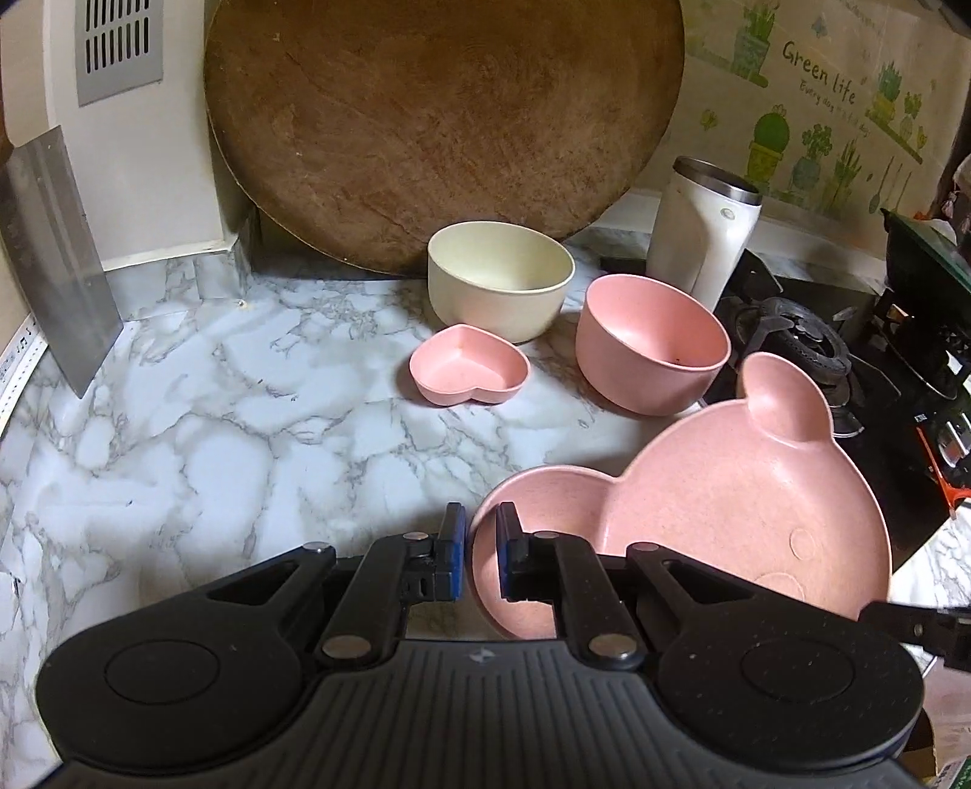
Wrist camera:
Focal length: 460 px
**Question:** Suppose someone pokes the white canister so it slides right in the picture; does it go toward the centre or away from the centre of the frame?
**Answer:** away from the centre

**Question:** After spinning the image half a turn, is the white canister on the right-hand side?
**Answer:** no

